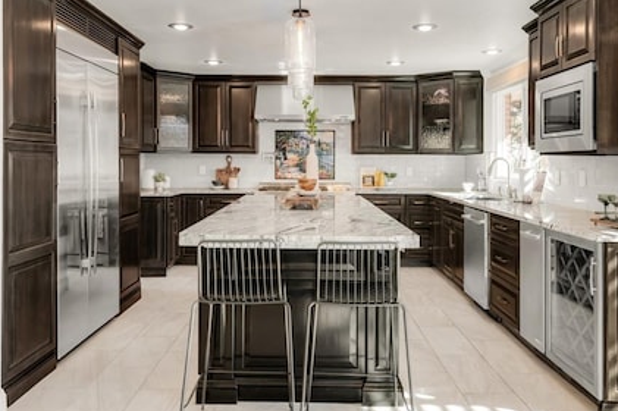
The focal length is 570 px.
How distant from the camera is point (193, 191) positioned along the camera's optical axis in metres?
7.02

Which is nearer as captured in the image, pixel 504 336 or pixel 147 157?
pixel 504 336

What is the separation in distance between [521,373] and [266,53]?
379 centimetres

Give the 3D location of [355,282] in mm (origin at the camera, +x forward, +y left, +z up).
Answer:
(2656, -217, -353)

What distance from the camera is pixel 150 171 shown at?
718 centimetres

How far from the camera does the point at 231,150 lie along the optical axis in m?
7.28

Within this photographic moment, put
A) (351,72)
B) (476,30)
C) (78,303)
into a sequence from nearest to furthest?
(78,303) < (476,30) < (351,72)

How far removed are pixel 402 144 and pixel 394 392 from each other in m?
4.61

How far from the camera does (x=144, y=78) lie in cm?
669

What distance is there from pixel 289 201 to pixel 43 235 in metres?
1.60

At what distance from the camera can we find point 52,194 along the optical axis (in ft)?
11.6

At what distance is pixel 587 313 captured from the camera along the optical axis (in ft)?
9.91

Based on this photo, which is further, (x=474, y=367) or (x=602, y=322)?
(x=474, y=367)

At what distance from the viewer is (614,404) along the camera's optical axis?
2.89 m

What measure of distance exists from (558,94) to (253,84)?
428 centimetres

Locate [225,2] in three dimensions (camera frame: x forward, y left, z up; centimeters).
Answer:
(390, 59, 142)

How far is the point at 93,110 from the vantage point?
4130 millimetres

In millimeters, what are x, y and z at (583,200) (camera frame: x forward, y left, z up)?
(4421, -2141, 44)

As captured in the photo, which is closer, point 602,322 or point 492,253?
point 602,322

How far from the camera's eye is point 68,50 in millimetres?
3703

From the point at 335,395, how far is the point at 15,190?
2060 mm

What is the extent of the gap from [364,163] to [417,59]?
189 centimetres

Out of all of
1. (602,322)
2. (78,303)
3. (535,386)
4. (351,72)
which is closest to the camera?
(602,322)
